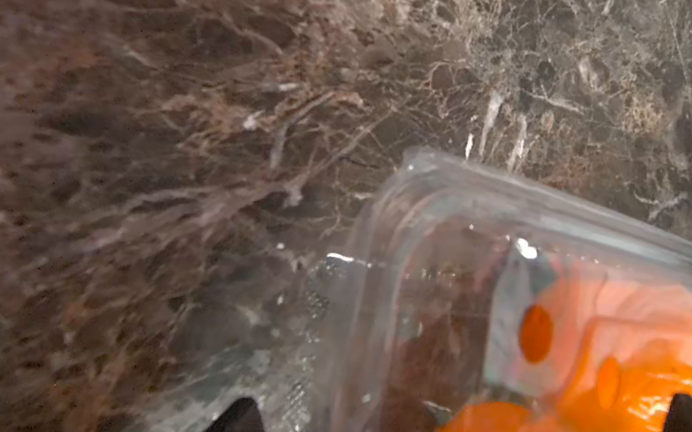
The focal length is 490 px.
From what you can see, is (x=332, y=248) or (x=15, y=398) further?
(x=332, y=248)

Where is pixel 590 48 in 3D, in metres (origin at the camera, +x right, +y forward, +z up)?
(0.108, 0.194, 0.069)

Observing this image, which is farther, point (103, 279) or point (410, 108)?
point (410, 108)

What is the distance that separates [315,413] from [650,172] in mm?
193

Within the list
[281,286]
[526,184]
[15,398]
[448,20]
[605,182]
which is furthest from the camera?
[605,182]

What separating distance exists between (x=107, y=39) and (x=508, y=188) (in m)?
0.124

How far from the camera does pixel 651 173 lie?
0.730 feet

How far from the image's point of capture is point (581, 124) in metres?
0.192

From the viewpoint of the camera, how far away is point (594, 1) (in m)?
0.195

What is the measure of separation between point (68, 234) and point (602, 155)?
192 millimetres

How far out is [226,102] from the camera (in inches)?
4.83

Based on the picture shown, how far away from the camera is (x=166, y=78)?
116 millimetres

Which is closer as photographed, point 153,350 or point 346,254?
point 153,350

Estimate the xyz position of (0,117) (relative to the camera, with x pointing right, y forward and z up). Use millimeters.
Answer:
(-61, 104, 18)

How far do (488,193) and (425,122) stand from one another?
3.5 centimetres

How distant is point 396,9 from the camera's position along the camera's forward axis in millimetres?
144

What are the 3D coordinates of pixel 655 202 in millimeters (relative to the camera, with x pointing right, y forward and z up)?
(158, 225, 5)

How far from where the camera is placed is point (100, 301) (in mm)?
114

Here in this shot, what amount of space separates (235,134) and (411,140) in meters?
0.052

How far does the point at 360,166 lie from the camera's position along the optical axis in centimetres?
14.1

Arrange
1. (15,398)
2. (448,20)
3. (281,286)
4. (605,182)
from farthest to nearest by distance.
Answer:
(605,182), (448,20), (281,286), (15,398)

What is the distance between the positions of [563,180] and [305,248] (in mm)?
113

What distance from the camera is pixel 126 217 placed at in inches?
4.53
